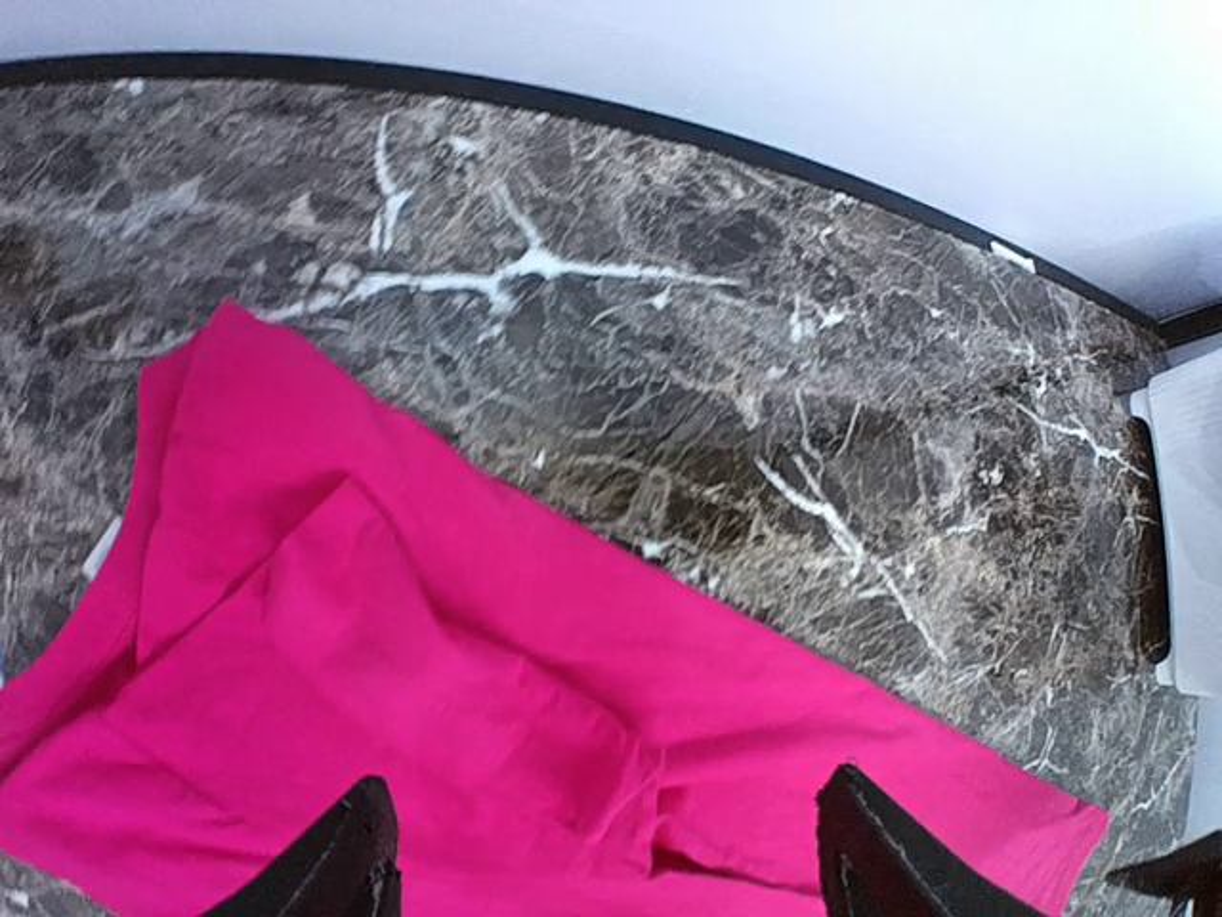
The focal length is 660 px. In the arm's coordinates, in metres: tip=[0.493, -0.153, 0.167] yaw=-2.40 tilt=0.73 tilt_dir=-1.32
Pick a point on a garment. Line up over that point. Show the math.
Garment: at (325, 606)
Spot straight below the gripper: (457, 695)
Gap right in the picture: about -0.045 m
Gap up in the picture: about 0.031 m
Picture right, in the arm's axes = (cos(yaw), sin(yaw)) = (cos(-2.40), sin(-2.40)) = (-0.737, -0.675)
Picture up, in the arm's axes = (-sin(yaw), cos(yaw)) = (0.675, -0.737)
Move = gap right * picture right + gap up * picture up = -0.045 * (-0.737, -0.675) + 0.031 * (0.675, -0.737) = (0.054, 0.008) m
Target = tip + move = (0.493, -0.153) + (0.054, 0.008) = (0.547, -0.145) m
Distance to move = sqrt(0.054^2 + 0.008^2) = 0.055 m
Lined up before the move (within 0.02 m)? 0.055 >= 0.02, so no
